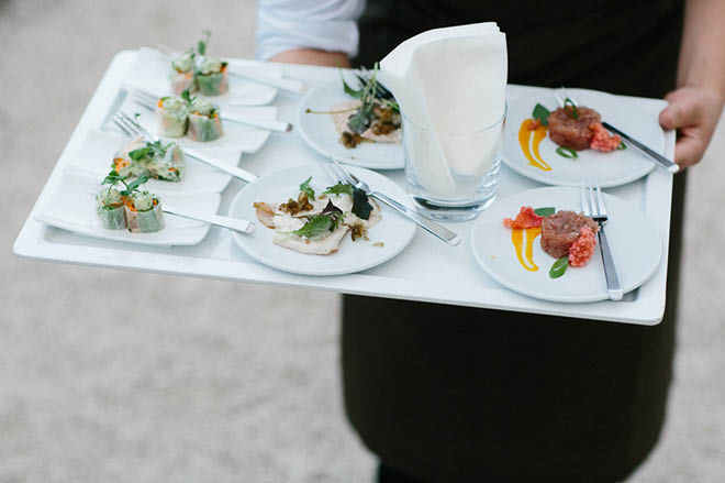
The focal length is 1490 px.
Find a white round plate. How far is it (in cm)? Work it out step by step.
Pixel: (575, 282)
Opposite edges: (471, 244), (660, 253)
Apparent size = √((660 − 471)² + (253 − 244)²) = 189 px
Real size ≈ 16.6 cm
Distance from the camera = focal length × real size / apparent size = 1490 × 16.6 / 189 = 130.9 cm
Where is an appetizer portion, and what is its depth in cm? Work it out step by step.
Pixel: (320, 218)
Opposite edges: (263, 223), (379, 211)
Apparent size = √((379 − 263)² + (223 − 211)²) = 117 px
Real size ≈ 10.5 cm
Distance from the camera = focal length × real size / apparent size = 1490 × 10.5 / 117 = 133.7 cm
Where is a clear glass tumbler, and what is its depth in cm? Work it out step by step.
Pixel: (452, 169)
Opposite edges: (405, 172), (500, 167)
Apparent size = √((500 − 405)² + (172 − 167)²) = 95 px
Real size ≈ 8.5 cm
Distance from the camera = focal length × real size / apparent size = 1490 × 8.5 / 95 = 133.3 cm
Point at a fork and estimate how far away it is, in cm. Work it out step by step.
Pixel: (230, 118)
Opposite edges: (131, 96), (291, 129)
Apparent size = √((291 − 131)² + (129 − 96)²) = 163 px
Real size ≈ 16.6 cm
Distance from the camera = focal length × real size / apparent size = 1490 × 16.6 / 163 = 151.7 cm
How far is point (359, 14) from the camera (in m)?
1.76
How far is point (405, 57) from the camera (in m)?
1.27
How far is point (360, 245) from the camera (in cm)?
133.0
